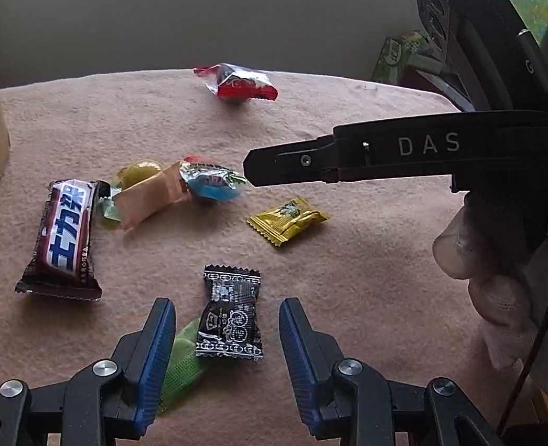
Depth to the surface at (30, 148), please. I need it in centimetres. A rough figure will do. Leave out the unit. 18
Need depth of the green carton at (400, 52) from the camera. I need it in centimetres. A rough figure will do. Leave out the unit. 84
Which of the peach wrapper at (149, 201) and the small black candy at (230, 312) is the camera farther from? peach wrapper
